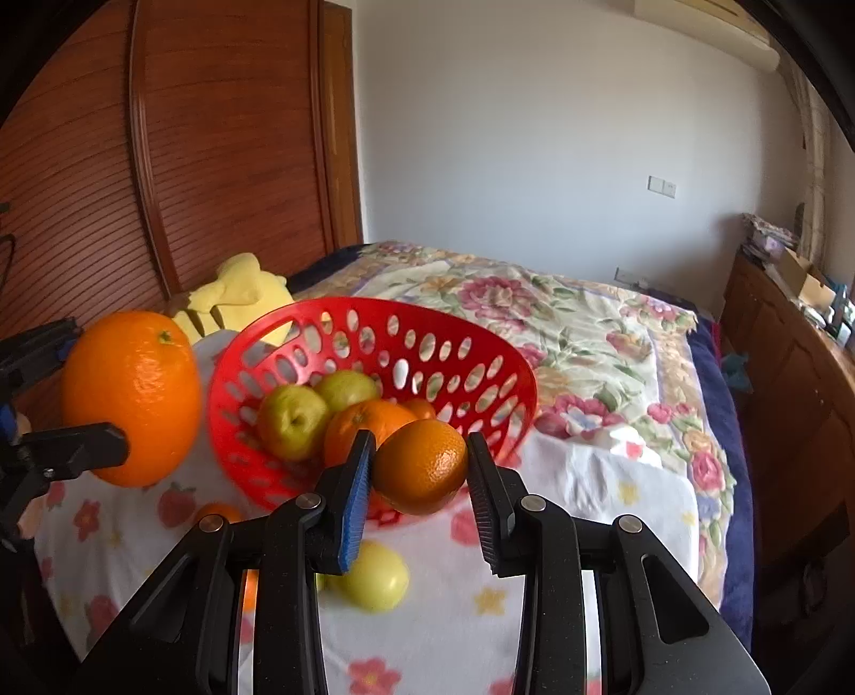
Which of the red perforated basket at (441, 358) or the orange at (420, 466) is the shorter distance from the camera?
the orange

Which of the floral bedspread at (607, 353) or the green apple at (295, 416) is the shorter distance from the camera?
the green apple

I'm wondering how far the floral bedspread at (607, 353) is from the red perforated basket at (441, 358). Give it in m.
0.722 metres

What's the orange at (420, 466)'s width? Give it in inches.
1.2 inches

